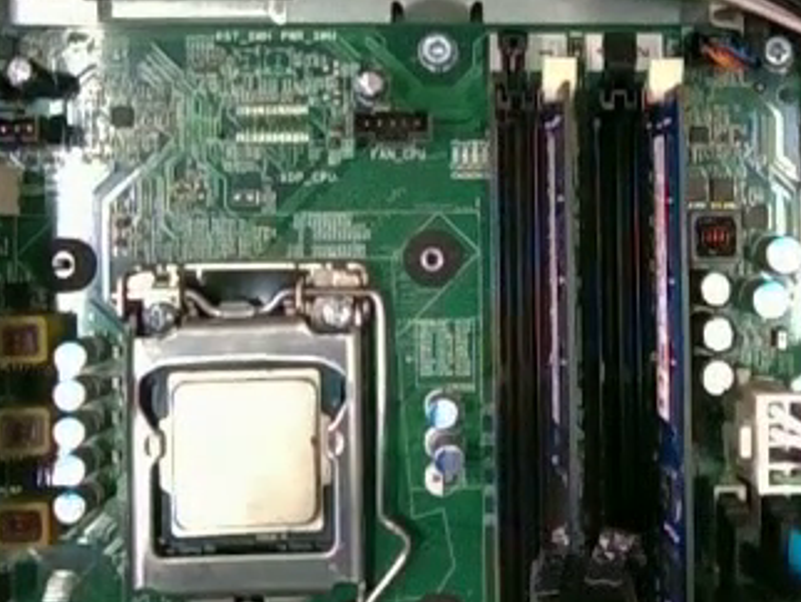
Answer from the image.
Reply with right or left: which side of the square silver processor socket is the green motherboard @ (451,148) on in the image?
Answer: right
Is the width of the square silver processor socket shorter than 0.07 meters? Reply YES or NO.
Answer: YES.
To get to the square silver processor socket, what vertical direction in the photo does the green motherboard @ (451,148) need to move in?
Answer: down
